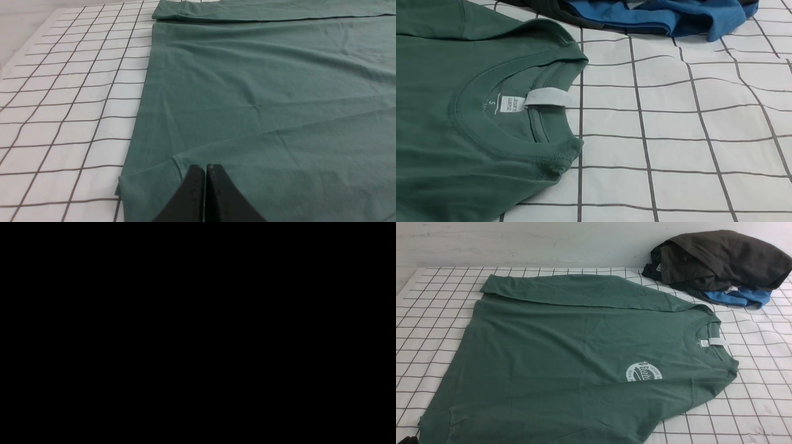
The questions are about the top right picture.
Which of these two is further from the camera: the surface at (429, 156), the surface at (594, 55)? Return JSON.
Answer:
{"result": "surface at (594, 55)"}
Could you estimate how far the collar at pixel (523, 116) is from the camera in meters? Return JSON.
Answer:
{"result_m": 0.425}
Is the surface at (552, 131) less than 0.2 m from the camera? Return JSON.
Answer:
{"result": false}
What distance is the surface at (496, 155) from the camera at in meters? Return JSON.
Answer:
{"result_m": 0.378}
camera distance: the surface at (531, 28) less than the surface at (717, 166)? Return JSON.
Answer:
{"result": false}
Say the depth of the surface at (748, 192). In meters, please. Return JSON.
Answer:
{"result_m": 0.365}
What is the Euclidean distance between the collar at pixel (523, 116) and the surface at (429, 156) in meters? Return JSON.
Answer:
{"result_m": 0.083}
